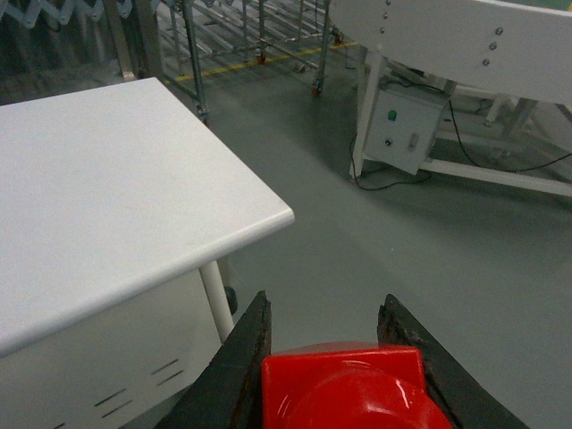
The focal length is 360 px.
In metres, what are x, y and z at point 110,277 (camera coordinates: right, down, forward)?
(-0.183, 0.055, 0.360)

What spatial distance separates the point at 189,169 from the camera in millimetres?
499

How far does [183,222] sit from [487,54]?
3.820 ft

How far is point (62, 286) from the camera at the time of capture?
1.149ft

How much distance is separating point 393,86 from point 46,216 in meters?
1.378

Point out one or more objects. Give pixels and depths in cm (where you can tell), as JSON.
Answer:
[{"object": "white table", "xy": [107, 188], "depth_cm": 46.5}, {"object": "grey floor", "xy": [429, 258]}, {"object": "red block", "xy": [353, 389], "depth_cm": 6.1}]

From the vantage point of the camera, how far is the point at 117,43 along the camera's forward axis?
1.251m

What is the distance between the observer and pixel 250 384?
0.218ft

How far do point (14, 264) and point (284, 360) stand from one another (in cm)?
41.5

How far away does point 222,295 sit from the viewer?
0.671m

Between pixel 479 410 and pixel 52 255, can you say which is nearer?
pixel 479 410

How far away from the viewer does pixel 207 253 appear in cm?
39.4

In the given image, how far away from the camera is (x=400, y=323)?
0.270ft

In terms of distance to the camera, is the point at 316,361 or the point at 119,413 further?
the point at 119,413

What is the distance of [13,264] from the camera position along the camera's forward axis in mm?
368

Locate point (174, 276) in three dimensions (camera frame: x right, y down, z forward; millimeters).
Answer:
(-125, 57, 380)

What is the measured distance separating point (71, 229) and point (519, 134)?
2.183m

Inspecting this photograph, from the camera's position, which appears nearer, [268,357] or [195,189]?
[268,357]
